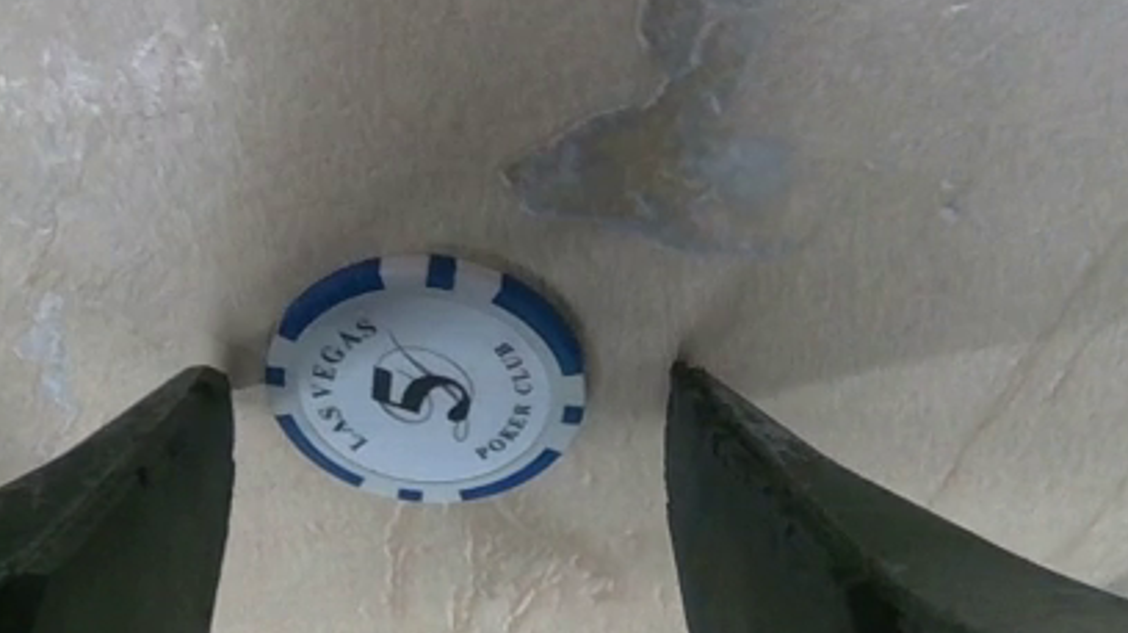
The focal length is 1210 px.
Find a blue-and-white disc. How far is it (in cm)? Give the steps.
Position in the image: (421, 363)
Endpoints: (266, 378), (581, 378)
Apparent size = 581 - 266 = 315 px
Actual size ≈ 3.9 cm
Distance from the camera = focal length × actual size / apparent size = 1210 × 3.9 / 315 = 15.0 cm
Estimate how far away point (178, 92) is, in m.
0.130
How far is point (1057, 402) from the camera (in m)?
0.148
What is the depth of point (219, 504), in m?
0.136
